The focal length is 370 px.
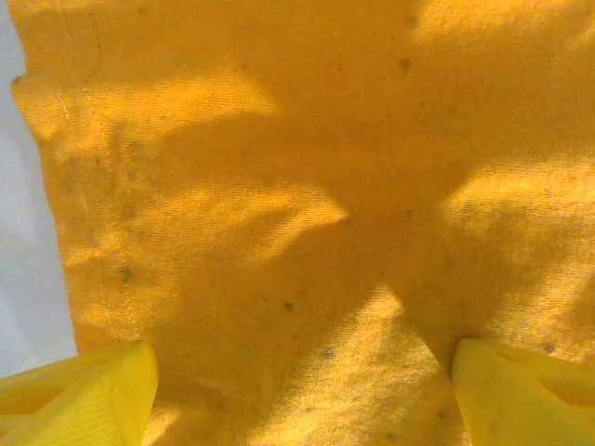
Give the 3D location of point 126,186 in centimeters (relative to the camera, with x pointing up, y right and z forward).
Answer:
(0.9, -4.4, 9.4)

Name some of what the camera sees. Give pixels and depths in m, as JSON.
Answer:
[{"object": "stitched hem", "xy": [88, 186], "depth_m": 0.096}]

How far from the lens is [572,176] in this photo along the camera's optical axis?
77 mm

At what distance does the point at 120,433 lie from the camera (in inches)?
3.04

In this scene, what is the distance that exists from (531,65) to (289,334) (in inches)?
3.22

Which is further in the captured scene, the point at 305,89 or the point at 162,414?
the point at 162,414

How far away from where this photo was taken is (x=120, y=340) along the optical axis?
0.344ft

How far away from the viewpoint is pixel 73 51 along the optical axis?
0.293ft

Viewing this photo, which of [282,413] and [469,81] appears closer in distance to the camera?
[469,81]

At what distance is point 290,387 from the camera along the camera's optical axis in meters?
0.099

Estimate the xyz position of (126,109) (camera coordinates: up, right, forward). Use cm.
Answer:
(2.8, -4.2, 9.0)

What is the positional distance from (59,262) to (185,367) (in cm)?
4.8

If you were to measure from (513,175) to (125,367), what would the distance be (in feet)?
0.311

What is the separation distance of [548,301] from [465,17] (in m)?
0.066

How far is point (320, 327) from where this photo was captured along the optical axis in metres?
0.094

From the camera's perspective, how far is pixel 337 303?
0.092 m

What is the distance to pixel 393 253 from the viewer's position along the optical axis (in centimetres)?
8.7
